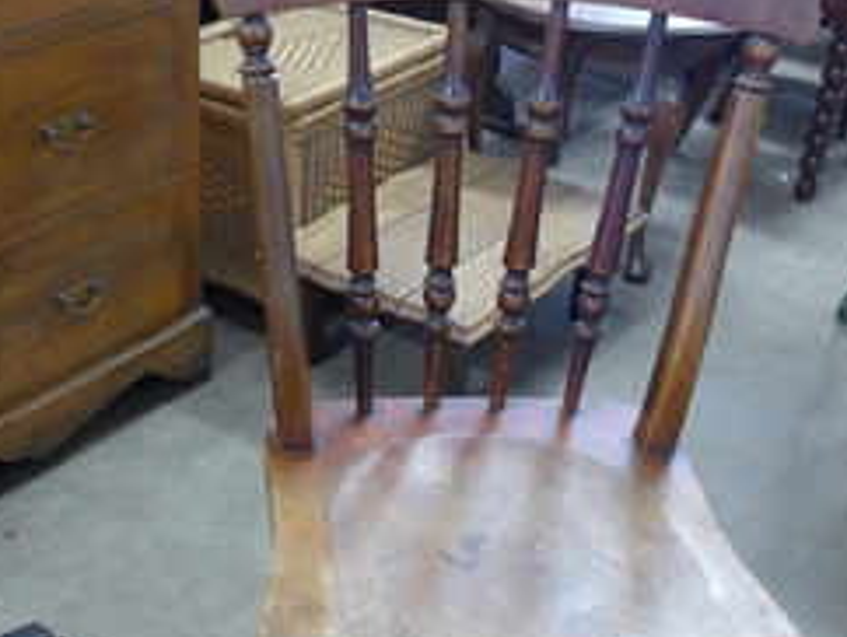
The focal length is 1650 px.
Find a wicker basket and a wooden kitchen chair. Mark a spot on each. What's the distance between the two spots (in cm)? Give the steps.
Wicker basket: pixel (309, 120), depth: about 191.4 cm
Wooden kitchen chair: pixel (505, 488), depth: about 121.5 cm
Gap in the image plane: about 47.4 cm
Depth gap = 191.4 - 121.5 = 69.9 cm
Straight-line distance = sqrt(gap in the image plane^2 + depth gap^2) = sqrt(47.4^2 + 69.9^2) = 84.5 cm
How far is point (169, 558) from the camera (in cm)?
173.2
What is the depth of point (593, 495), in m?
1.214
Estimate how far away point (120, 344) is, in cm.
187.5
